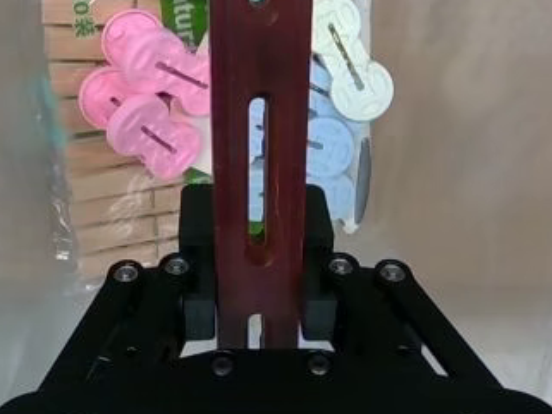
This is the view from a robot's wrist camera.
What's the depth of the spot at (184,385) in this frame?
124 mm

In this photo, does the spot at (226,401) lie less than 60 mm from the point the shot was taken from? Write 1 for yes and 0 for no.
0

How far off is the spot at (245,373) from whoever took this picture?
127 mm

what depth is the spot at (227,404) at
121 mm

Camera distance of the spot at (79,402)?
120 mm

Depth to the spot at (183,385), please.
124 mm

